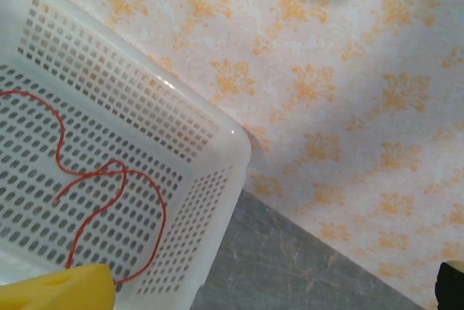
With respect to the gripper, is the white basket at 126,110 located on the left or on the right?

That's left.

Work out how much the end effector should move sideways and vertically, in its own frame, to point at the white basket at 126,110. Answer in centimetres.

Move the gripper 18.9 cm to the left and 6.6 cm down.

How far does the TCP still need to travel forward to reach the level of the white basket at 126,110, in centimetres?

The white basket at 126,110 is 34.4 cm ahead.

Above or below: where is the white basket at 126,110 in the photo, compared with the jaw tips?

In the photo, the white basket at 126,110 is above the jaw tips.

